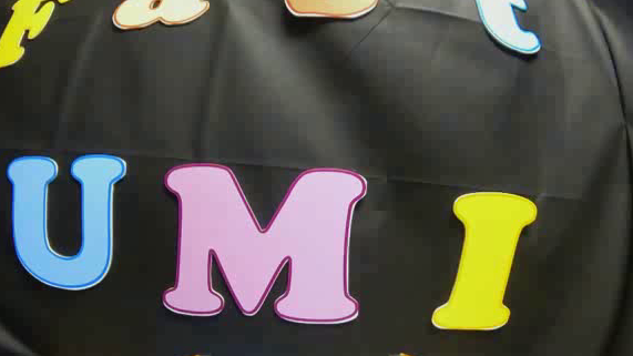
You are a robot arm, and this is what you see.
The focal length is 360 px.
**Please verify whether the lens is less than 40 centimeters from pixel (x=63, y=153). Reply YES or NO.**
NO

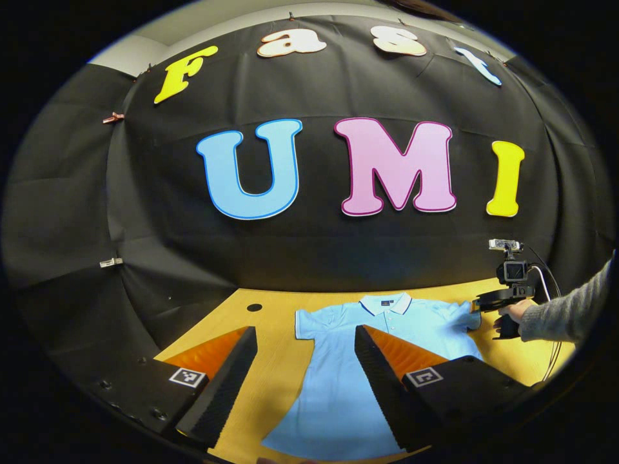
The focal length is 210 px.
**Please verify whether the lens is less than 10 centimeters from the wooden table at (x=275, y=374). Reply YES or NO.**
NO

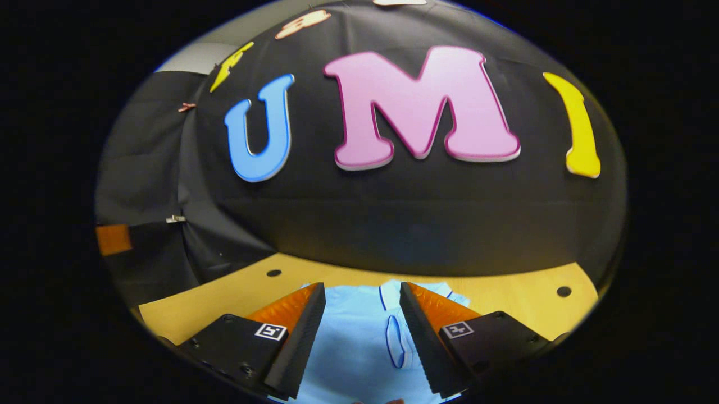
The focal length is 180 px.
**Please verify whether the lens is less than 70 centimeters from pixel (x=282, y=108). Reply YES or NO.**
YES

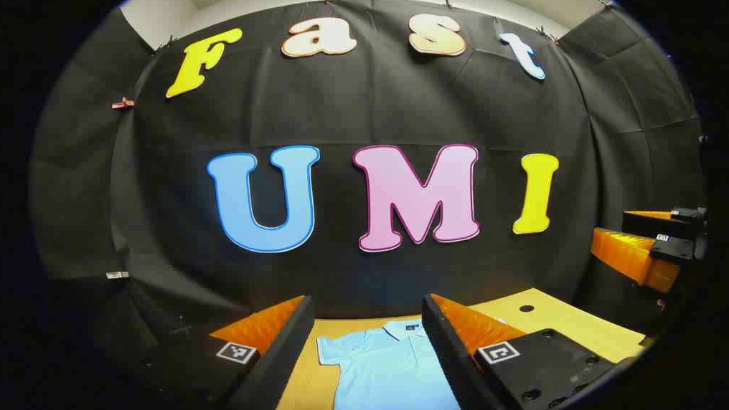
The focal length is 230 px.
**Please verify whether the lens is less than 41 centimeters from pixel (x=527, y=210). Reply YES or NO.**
NO

